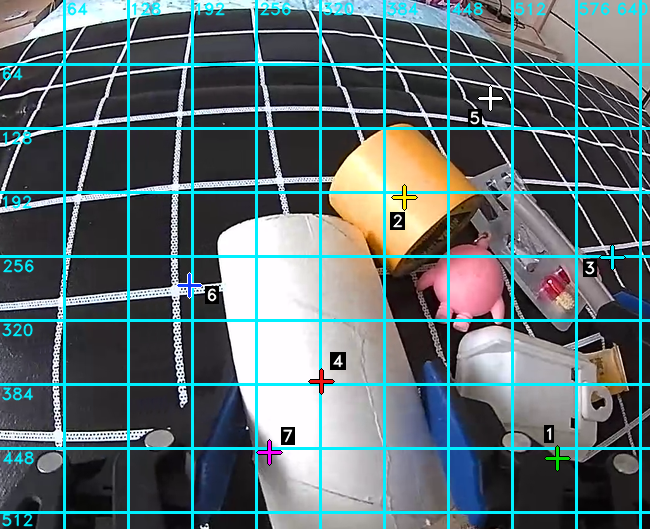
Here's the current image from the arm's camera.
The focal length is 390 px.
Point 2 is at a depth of 0.13 metres.
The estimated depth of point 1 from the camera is 0.07 metres.
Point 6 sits 0.14 metres from the camera.
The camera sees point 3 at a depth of 0.20 metres.
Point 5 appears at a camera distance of 0.26 metres.
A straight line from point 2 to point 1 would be 0.09 metres long.
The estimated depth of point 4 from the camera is 0.09 metres.
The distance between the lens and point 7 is 0.09 metres.
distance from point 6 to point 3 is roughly 0.24 metres
